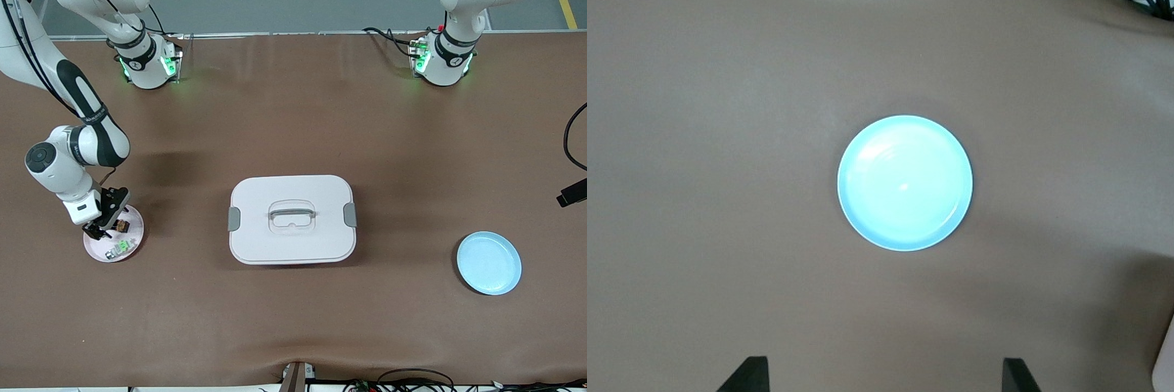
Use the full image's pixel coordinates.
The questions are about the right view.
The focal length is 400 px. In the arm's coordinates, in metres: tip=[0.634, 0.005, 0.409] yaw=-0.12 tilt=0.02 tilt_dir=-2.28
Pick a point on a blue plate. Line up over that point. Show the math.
Blue plate: pixel (905, 183)
Spot straight below the gripper: (906, 244)
Offset right in the picture ≈ -0.001 m
Offset up in the picture ≈ 0.085 m
Picture right, in the arm's axes = (cos(yaw), sin(yaw)) = (cos(-0.12), sin(-0.12)) = (0.993, -0.120)
Picture up, in the arm's axes = (-sin(yaw), cos(yaw)) = (0.120, 0.993)
Move = offset right × picture right + offset up × picture up = -0.001 × (0.993, -0.120) + 0.085 × (0.120, 0.993) = (0.009, 0.085) m
Goal = tip + move = (0.634, 0.005) + (0.009, 0.085) = (0.643, 0.090) m
Length of the move = √(0.009² + 0.085²) = 0.085 m
Lined up before moving (within 0.02 m)? 0.085 ≥ 0.02, so no
